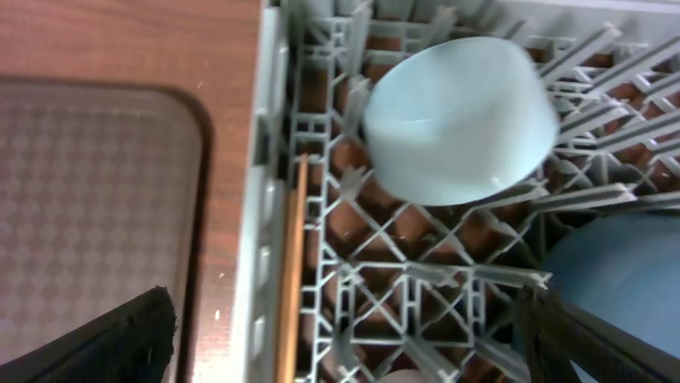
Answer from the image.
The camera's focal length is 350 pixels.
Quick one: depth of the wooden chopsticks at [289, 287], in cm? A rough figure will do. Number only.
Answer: 25
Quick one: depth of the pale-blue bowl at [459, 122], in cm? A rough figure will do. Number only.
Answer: 18
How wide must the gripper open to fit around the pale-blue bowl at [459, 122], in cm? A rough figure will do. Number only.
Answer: 10
